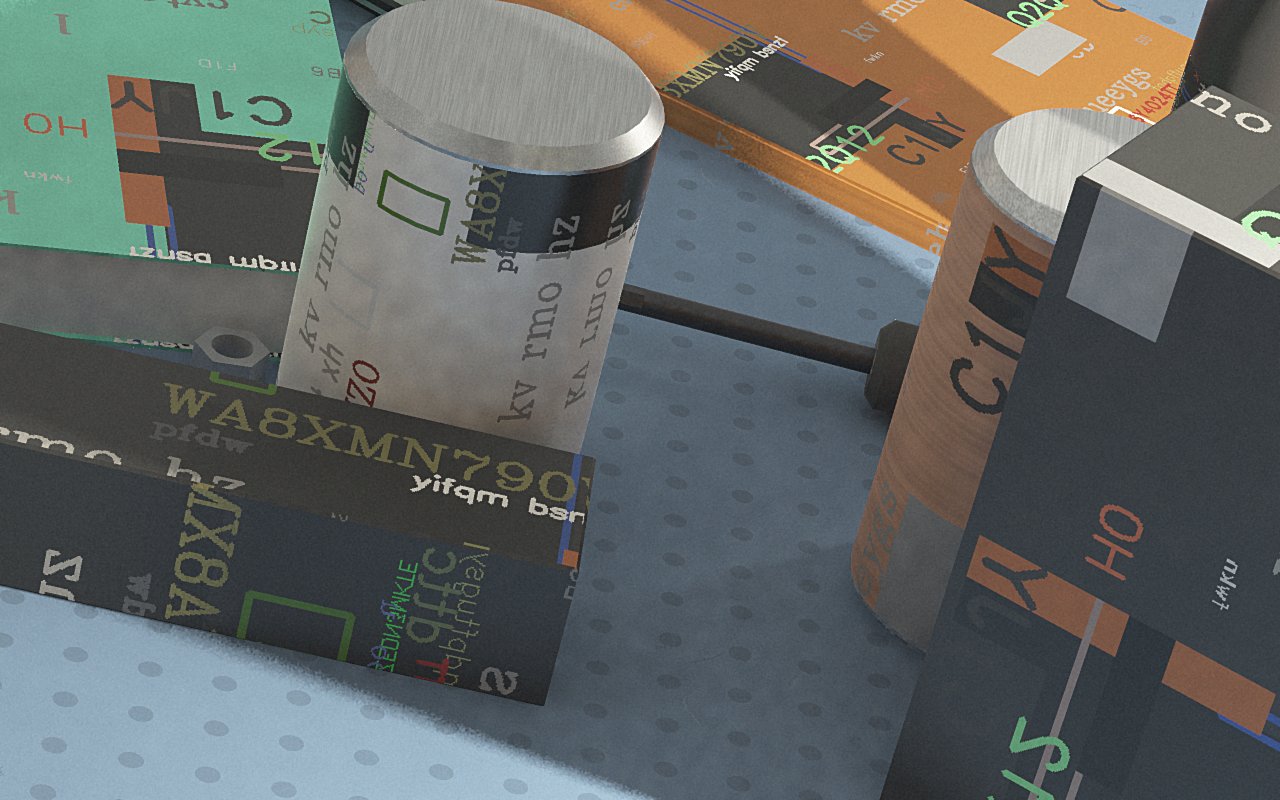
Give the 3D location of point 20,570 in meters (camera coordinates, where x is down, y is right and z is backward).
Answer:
(0.038, -0.137, -0.956)

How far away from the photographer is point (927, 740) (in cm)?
94.8

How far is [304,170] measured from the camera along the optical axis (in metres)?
1.089

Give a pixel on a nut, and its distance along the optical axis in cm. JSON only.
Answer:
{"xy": [231, 353], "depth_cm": 105.3}

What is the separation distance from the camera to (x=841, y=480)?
107.2 centimetres

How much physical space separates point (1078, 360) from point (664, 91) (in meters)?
0.332

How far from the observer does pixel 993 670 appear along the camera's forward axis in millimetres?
932

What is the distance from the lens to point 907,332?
109.1 cm

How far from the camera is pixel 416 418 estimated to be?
982 mm

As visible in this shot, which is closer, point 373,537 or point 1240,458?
point 1240,458

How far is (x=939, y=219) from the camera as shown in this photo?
3.858ft

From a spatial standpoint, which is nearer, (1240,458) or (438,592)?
(1240,458)

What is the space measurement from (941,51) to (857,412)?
0.194 metres

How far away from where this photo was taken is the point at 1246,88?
1.093 metres

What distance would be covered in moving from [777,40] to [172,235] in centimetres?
25.6

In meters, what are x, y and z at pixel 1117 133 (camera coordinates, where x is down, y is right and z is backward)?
(-0.061, 0.109, -0.991)

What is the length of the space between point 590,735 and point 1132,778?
0.123m
